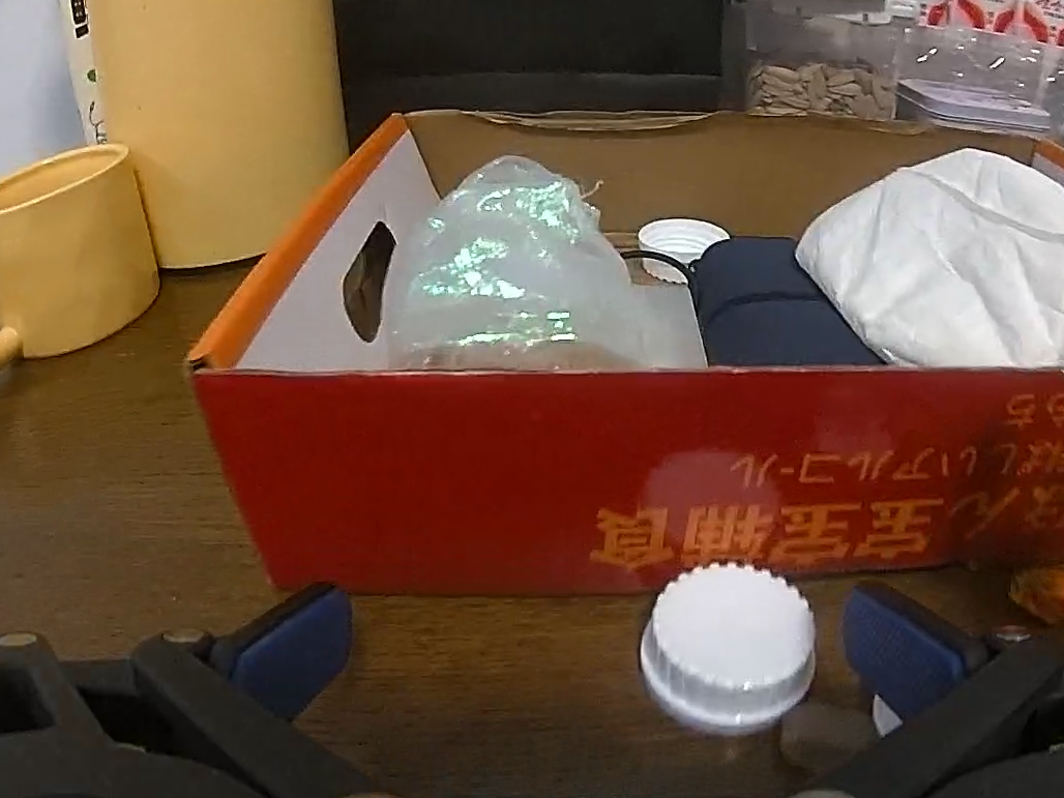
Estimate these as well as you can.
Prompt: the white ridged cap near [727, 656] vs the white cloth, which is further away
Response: white cloth

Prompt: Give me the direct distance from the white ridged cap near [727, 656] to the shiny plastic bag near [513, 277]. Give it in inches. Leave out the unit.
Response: 3.6

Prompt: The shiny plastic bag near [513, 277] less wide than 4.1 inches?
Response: yep

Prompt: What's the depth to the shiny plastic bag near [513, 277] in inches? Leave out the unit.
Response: 6.0

